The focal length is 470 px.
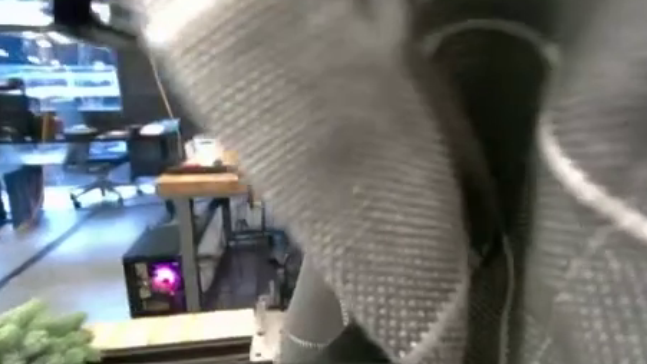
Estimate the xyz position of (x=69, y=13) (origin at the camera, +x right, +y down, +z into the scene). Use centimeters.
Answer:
(-8.7, -5.8, 17.3)

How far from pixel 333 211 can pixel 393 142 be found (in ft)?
0.035

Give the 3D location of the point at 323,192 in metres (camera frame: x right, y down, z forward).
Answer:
(0.000, 0.001, 0.055)

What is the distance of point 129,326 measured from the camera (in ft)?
2.432

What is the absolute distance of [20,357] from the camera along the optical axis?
492mm

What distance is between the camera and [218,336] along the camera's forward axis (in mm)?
694

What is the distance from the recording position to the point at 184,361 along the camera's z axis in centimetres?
66.8

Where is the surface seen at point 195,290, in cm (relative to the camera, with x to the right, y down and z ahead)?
(-53.0, 45.7, 201.7)

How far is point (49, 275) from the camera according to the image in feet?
9.489

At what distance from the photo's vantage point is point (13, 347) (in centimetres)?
49.1

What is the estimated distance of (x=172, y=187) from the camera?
1895mm

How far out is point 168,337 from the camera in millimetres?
700

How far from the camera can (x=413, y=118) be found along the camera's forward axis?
0.177ft
